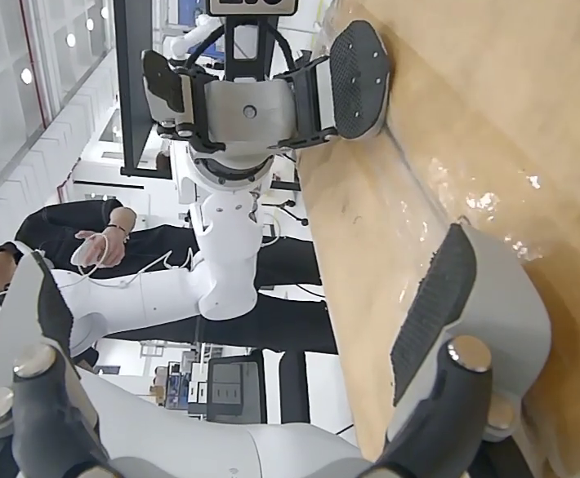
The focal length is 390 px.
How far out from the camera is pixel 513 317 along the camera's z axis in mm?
80

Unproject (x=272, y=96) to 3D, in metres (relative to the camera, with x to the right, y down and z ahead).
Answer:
(-0.012, -0.087, 0.243)

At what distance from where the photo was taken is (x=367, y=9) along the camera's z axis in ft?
0.756

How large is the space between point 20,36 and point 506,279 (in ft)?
21.674

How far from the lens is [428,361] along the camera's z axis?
0.264 ft

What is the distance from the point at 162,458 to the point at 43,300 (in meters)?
0.446

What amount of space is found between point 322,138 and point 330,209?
0.205ft

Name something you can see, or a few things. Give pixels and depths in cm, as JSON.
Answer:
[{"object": "box", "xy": [564, 24], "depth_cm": 10.4}]

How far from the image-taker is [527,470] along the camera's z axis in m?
0.081

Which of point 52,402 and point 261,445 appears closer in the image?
point 52,402

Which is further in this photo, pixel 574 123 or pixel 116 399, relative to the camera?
pixel 116 399

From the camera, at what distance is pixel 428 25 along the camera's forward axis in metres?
0.168

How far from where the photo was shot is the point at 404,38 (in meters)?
0.188

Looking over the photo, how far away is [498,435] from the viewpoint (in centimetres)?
8.1

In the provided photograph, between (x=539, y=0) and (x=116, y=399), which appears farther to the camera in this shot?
(x=116, y=399)

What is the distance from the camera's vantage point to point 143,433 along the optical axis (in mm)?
466

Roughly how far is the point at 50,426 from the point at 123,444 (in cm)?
45.6

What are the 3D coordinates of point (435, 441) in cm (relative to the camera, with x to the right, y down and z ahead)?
(2.3, 3.3, 6.7)
